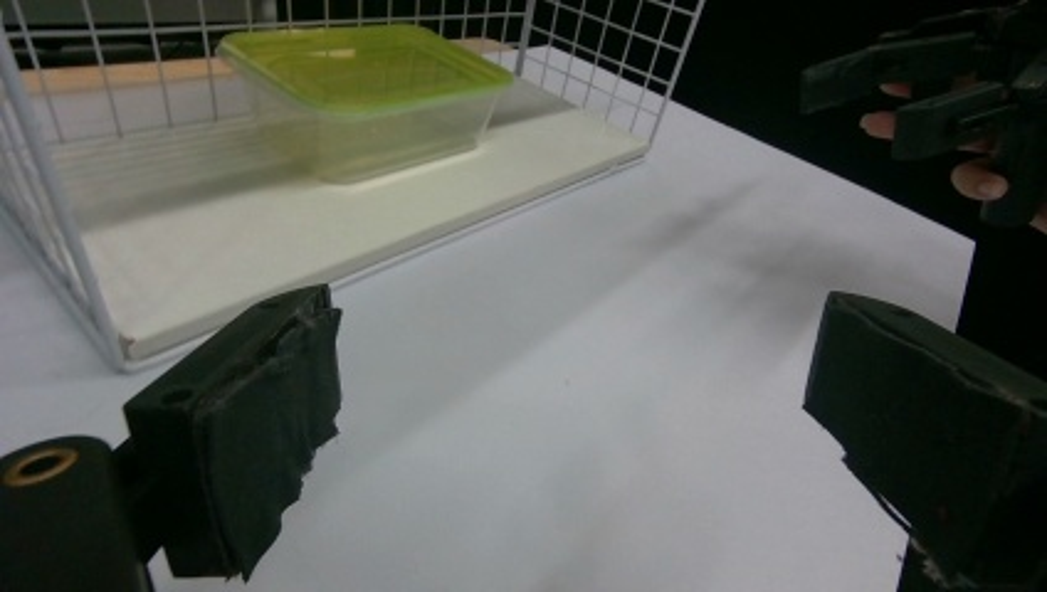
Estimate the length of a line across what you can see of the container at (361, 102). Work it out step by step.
True size ≈ 14.8 cm
Edges: (253, 109), (500, 97)
Size in the image = sqrt((500 - 253)^2 + (109 - 97)^2) = 247 px
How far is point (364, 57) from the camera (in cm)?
35.7
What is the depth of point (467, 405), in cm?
22.1
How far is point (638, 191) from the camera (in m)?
0.411
